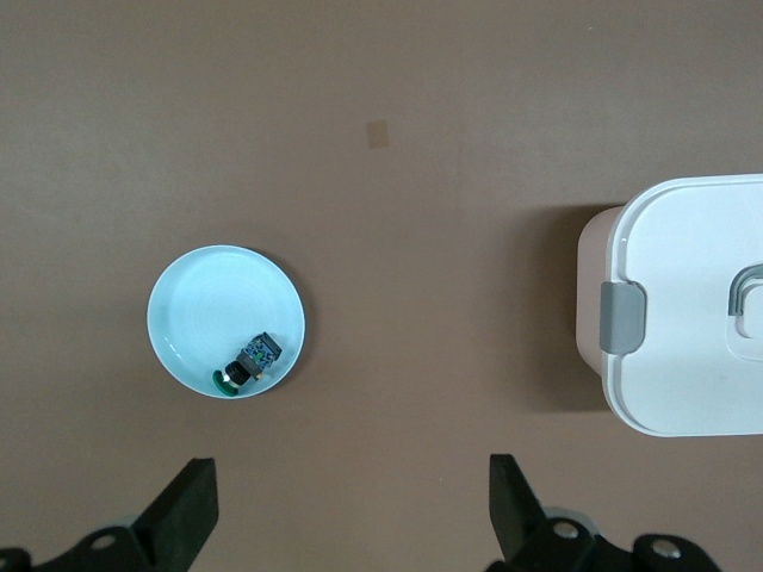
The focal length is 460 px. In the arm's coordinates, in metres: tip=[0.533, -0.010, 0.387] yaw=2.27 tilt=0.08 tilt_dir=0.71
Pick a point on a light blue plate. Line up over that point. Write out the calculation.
Light blue plate: at (208, 310)
Where the gripper would land: (376, 287)
Error right in the picture ≈ -0.203 m
Error up in the picture ≈ -0.023 m
Picture right, in the arm's axes = (cos(yaw), sin(yaw)) = (cos(2.27), sin(2.27)) = (-0.644, 0.765)
Picture up, in the arm's axes = (-sin(yaw), cos(yaw)) = (-0.765, -0.644)
Move = error right × picture right + error up × picture up = -0.203 × (-0.644, 0.765) + (-0.023) × (-0.765, -0.644) = (0.148, -0.140) m
Goal = tip + move = (0.533, -0.010) + (0.148, -0.140) = (0.681, -0.150) m
Distance to move = √(0.148² + (-0.140)²) = 0.204 m
Lined up before the move (within 0.02 m)? 0.204 ≥ 0.02, so no
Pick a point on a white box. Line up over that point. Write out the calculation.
White box: at (692, 322)
Where the gripper would land: (376, 287)
Error right in the picture ≈ 0.276 m
Error up in the picture ≈ -0.011 m
Picture right, in the arm's axes = (cos(yaw), sin(yaw)) = (cos(2.27), sin(2.27)) = (-0.644, 0.765)
Picture up, in the arm's axes = (-sin(yaw), cos(yaw)) = (-0.765, -0.644)
Move = error right × picture right + error up × picture up = 0.276 × (-0.644, 0.765) + (-0.011) × (-0.765, -0.644) = (-0.169, 0.218) m
Goal = tip + move = (0.533, -0.010) + (-0.169, 0.218) = (0.364, 0.208) m
Distance to move = √((-0.169)² + 0.218²) = 0.276 m
Lined up before the move (within 0.02 m)? 0.276 ≥ 0.02, so no
